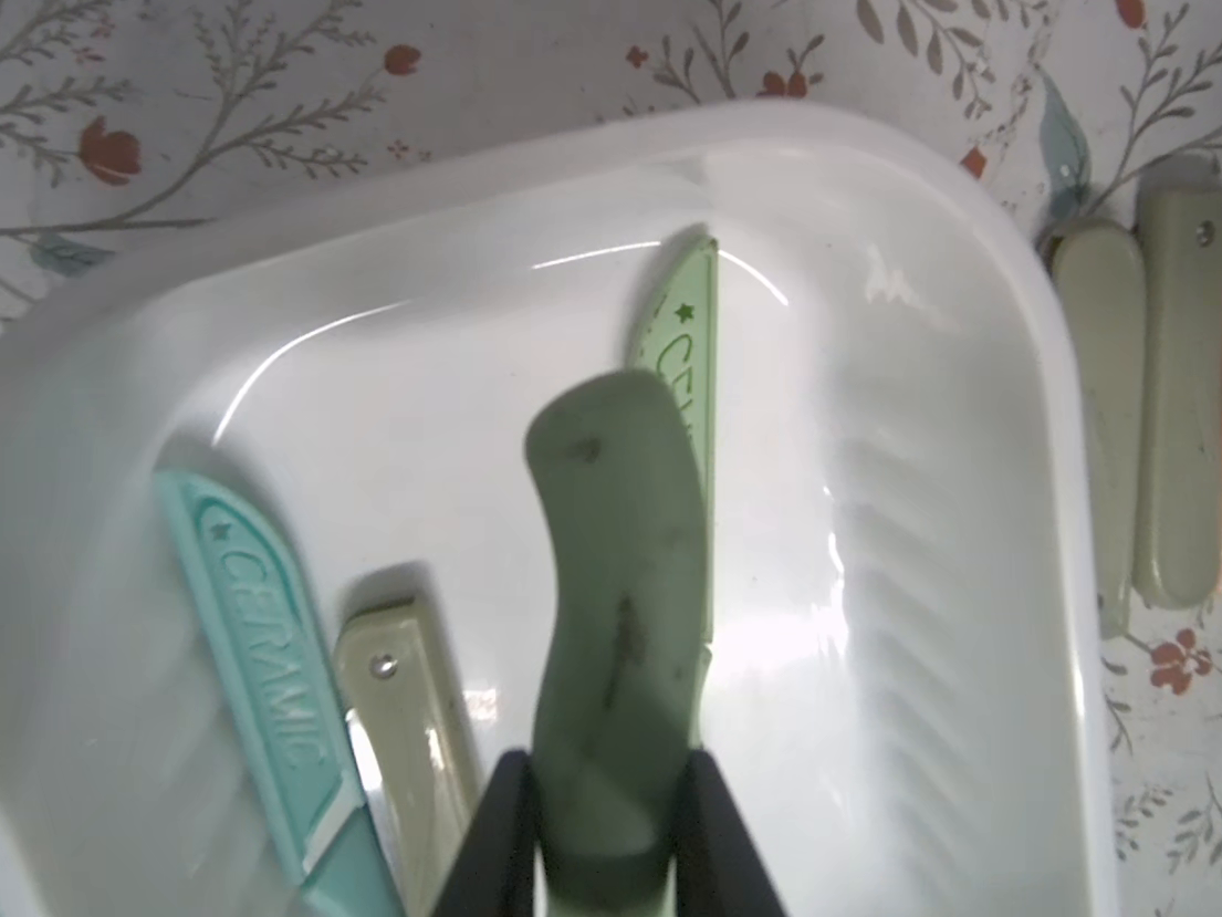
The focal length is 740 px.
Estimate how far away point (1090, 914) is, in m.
0.131
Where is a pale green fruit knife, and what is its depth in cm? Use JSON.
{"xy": [613, 461], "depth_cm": 9.1}
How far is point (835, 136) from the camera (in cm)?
9.7
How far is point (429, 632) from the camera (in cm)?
16.1
